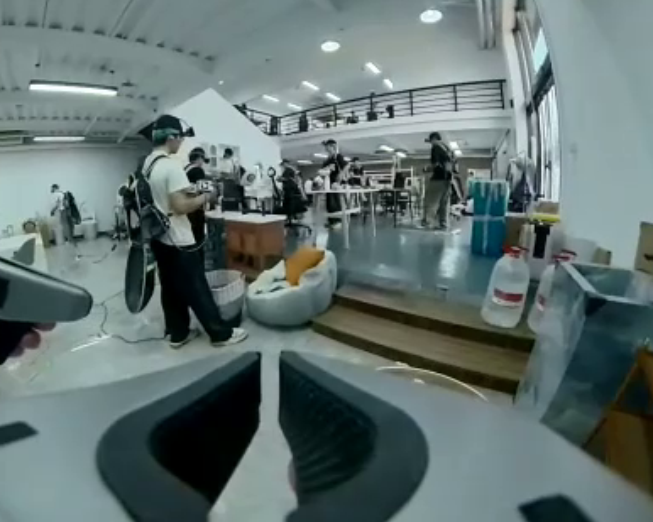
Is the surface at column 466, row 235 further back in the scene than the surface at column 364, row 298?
yep
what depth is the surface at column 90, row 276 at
about 8.5 feet
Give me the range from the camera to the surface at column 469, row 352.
about 5.2 feet
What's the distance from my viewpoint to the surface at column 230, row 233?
about 8.8 feet
